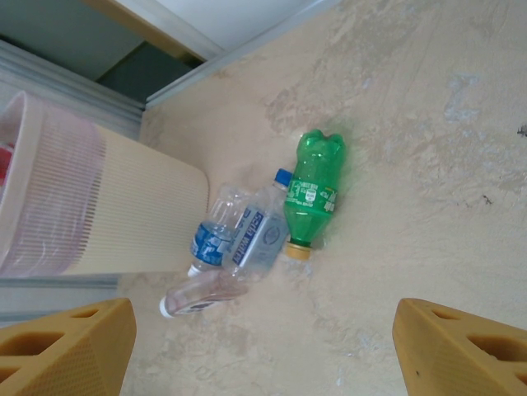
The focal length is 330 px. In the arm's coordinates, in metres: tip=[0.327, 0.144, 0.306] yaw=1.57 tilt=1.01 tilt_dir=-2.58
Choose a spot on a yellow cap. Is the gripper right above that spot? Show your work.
Yellow cap: at (297, 252)
Where the gripper would land: (468, 307)
Error right in the picture: about -0.162 m
Error up in the picture: about 0.064 m
Picture right, in the arm's axes = (cos(yaw), sin(yaw)) = (cos(1.57), sin(1.57)) = (0.001, 1.000)
Picture up, in the arm's axes = (-sin(yaw), cos(yaw)) = (-1.000, 0.001)
Move = error right * picture right + error up * picture up = -0.162 * (0.001, 1.000) + 0.064 * (-1.000, 0.001) = (-0.064, -0.162) m
New position = tip + move = (0.327, 0.144) + (-0.064, -0.162) = (0.263, -0.018) m
Length of the move = sqrt((-0.064)^2 + (-0.162)^2) = 0.174 m
Lined up (within 0.02 m)? 0.174 >= 0.02, so no
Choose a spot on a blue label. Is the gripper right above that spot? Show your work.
Blue label: at (207, 247)
Where the gripper would land: (468, 307)
Error right in the picture: about -0.313 m
Error up in the picture: about 0.084 m
Picture right, in the arm's axes = (cos(yaw), sin(yaw)) = (cos(1.57), sin(1.57)) = (0.001, 1.000)
Picture up, in the arm's axes = (-sin(yaw), cos(yaw)) = (-1.000, 0.001)
Move = error right * picture right + error up * picture up = -0.313 * (0.001, 1.000) + 0.084 * (-1.000, 0.001) = (-0.084, -0.313) m
New position = tip + move = (0.327, 0.144) + (-0.084, -0.313) = (0.243, -0.169) m
Length of the move = sqrt((-0.084)^2 + (-0.313)^2) = 0.324 m
Lined up (within 0.02 m)? 0.324 >= 0.02, so no
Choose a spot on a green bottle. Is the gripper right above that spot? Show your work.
Green bottle: at (314, 187)
Where the gripper would land: (468, 307)
Error right in the picture: about -0.125 m
Error up in the picture: about 0.134 m
Picture right, in the arm's axes = (cos(yaw), sin(yaw)) = (cos(1.57), sin(1.57)) = (0.001, 1.000)
Picture up, in the arm's axes = (-sin(yaw), cos(yaw)) = (-1.000, 0.001)
Move = error right * picture right + error up * picture up = -0.125 * (0.001, 1.000) + 0.134 * (-1.000, 0.001) = (-0.134, -0.125) m
New position = tip + move = (0.327, 0.144) + (-0.134, -0.125) = (0.193, 0.019) m
Length of the move = sqrt((-0.134)^2 + (-0.125)^2) = 0.183 m
Lined up (within 0.02 m)? 0.183 >= 0.02, so no
